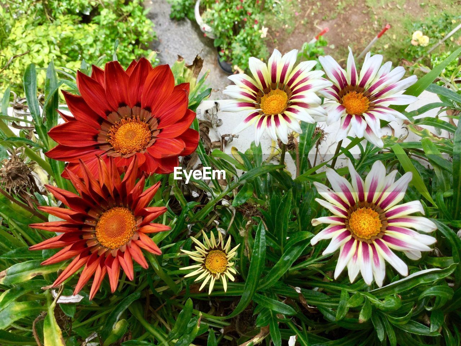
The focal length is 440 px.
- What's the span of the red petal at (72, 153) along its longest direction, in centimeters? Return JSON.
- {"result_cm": 3.8}
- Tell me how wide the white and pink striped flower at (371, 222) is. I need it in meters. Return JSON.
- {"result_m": 0.081}
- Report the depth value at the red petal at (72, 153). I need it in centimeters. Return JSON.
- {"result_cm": 27.9}
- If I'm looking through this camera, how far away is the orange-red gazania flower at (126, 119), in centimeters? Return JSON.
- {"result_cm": 30.2}
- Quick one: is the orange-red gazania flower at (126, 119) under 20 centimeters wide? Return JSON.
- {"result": true}
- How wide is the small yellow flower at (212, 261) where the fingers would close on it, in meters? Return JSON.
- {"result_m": 0.042}
